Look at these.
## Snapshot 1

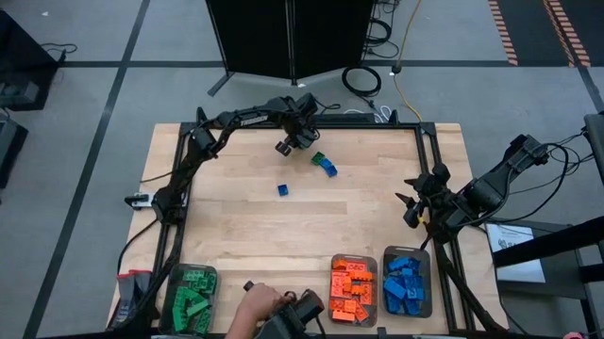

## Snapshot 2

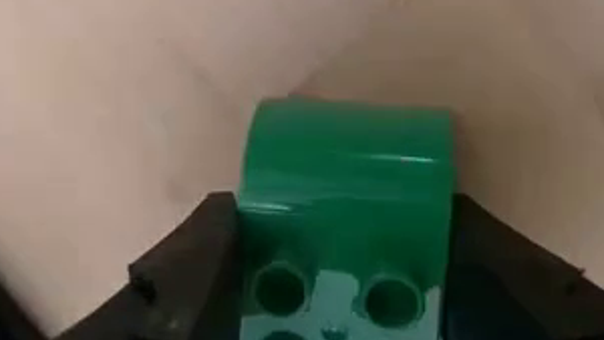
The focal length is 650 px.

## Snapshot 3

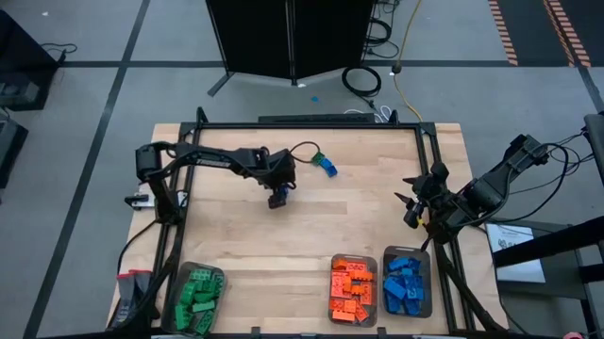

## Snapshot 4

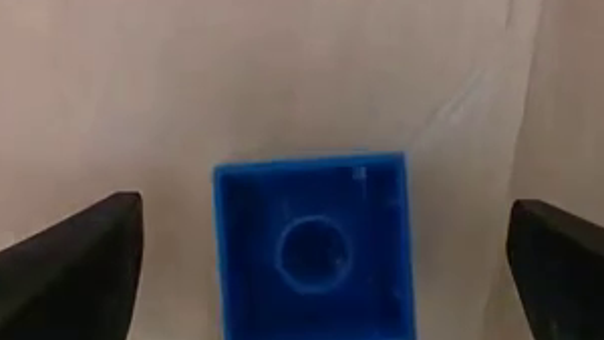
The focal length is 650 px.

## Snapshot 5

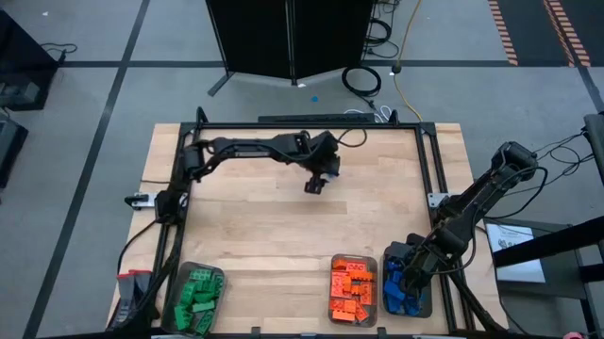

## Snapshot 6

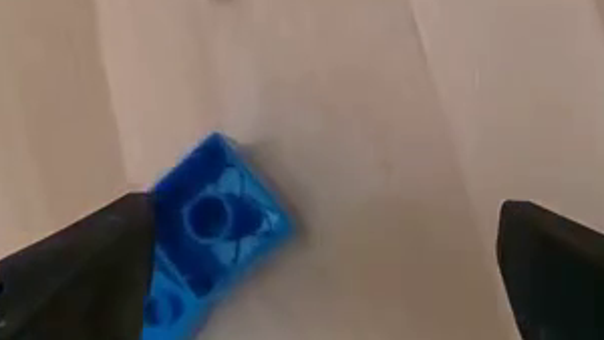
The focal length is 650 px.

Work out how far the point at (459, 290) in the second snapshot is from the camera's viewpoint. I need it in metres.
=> 0.086 meters
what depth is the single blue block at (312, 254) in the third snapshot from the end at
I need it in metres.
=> 0.108 meters
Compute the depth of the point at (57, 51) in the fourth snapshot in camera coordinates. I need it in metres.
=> 0.122 meters
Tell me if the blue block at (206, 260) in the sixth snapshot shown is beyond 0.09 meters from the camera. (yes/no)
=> yes
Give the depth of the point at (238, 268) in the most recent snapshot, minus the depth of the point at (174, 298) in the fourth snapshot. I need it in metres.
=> 0.039 meters
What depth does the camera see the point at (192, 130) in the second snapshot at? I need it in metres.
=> 0.110 meters
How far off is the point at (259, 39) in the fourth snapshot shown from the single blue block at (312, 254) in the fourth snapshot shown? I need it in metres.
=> 0.043 meters
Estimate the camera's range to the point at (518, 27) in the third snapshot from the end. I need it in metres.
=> 0.127 meters
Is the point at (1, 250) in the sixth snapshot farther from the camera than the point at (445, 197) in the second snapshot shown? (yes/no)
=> yes
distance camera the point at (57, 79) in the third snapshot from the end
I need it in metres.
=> 0.122 meters
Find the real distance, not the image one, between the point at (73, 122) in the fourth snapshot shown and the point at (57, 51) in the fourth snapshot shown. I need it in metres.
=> 0.014 meters
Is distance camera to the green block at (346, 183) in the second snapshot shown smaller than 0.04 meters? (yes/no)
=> no
